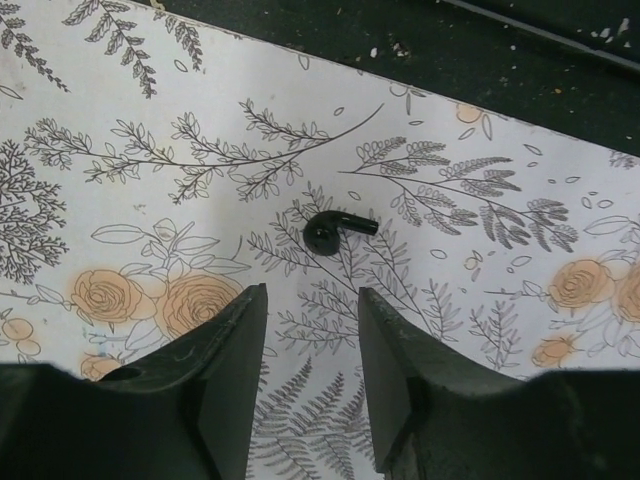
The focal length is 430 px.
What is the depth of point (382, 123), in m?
0.164
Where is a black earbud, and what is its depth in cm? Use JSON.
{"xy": [329, 220], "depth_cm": 17.3}
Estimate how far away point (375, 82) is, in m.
0.157
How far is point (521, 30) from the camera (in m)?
0.157
